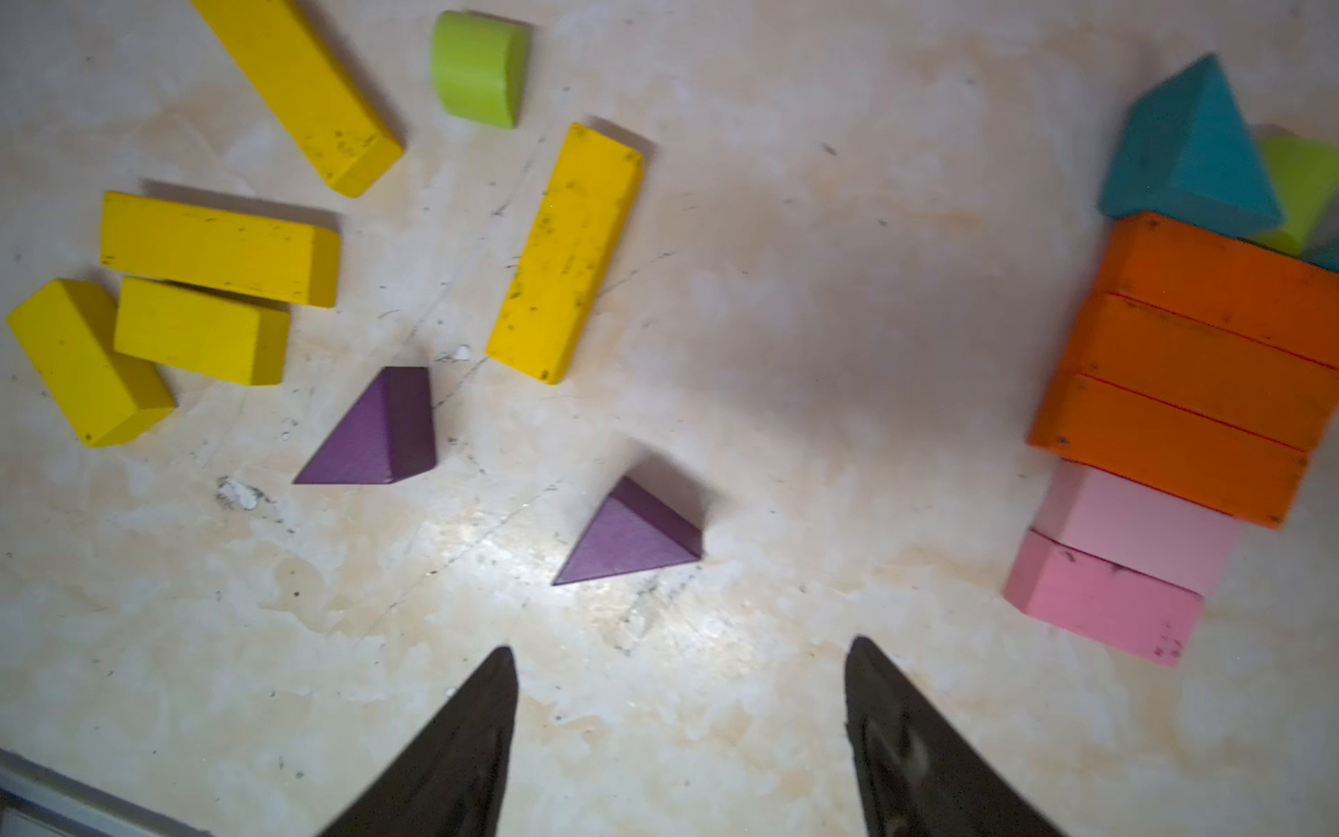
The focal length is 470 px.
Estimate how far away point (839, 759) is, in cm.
20.3
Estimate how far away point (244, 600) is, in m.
0.210
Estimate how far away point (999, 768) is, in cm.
20.0
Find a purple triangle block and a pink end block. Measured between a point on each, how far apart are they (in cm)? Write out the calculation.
Purple triangle block: at (379, 446), depth ~ 17.9 cm
Pink end block: at (1076, 591), depth ~ 18.1 cm
Offset across the image ~ 27.3 cm
Depth offset = 18.1 - 17.9 = 0.2 cm
Total distance = sqrt(offset across the image**2 + depth offset**2) = sqrt(27.3**2 + 0.2**2) = 27.3 cm
